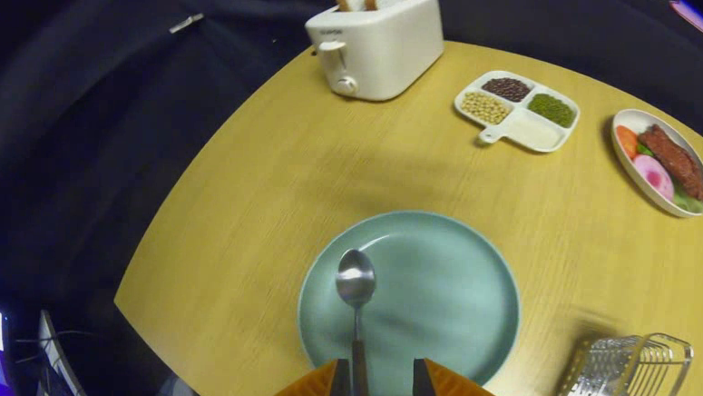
I need to know: is the plate at [447, 292] nearer the camera than the wooden table at [229, 211] is?
A) No
B) Yes
B)
I need to know: is point [373, 314] nearer the camera than point [268, 274] is?
A) Yes
B) No
A)
I need to know: is point [330, 331] nearer the camera than point [285, 135] is?
A) No
B) Yes
B)
I need to know: is point [337, 63] nearer the camera than the spoon at [356, 320] is?
A) Yes
B) No
B)
Find the real distance, not the image one, between the wooden table at [229, 211] and the plate at [447, 292].
A) 17 centimeters
B) 31 centimeters
B)
Depth of point [538, 299] from the viewer?
A) 37 centimeters
B) 23 centimeters
B)
Camera-to-point [542, 248] range?
A) 26 centimeters
B) 18 centimeters
C) 37 centimeters
D) 52 centimeters
A)
Can you estimate how far the spoon at [356, 320] is from point [337, 63]?
A) 38 centimeters
B) 73 centimeters
C) 141 centimeters
A)
